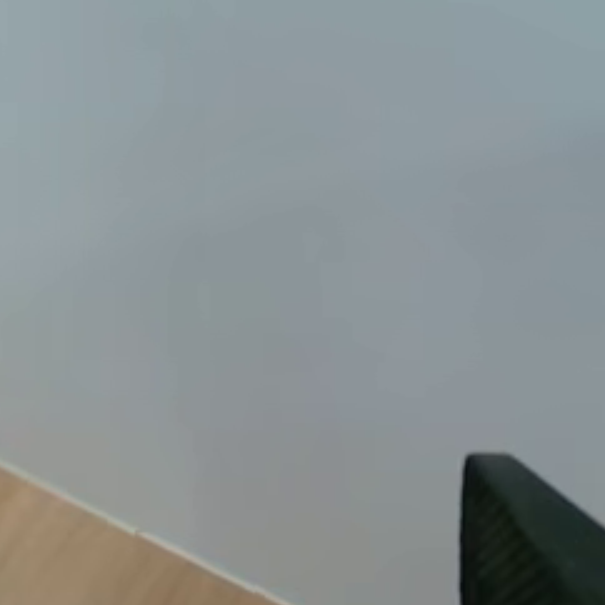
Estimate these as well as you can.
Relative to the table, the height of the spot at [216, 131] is 229 mm.
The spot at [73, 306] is 129 mm above the table.
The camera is 376 mm above the table.
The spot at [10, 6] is 246 mm above the table.
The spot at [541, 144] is 260 mm above the table.
